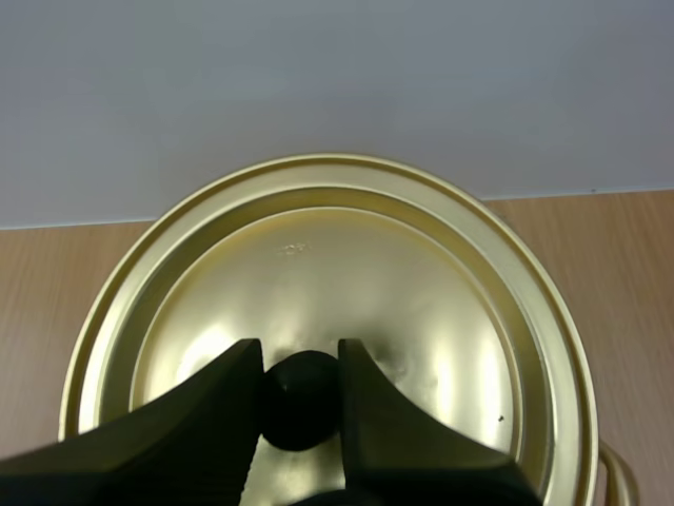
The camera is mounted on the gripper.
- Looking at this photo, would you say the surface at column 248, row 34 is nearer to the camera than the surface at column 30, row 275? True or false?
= true
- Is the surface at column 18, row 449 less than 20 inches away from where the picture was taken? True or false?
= true
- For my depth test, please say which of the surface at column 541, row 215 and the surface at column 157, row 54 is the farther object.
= surface at column 541, row 215
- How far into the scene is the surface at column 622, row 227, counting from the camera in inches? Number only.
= 10.3
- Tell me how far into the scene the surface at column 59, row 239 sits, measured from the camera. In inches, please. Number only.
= 11.3
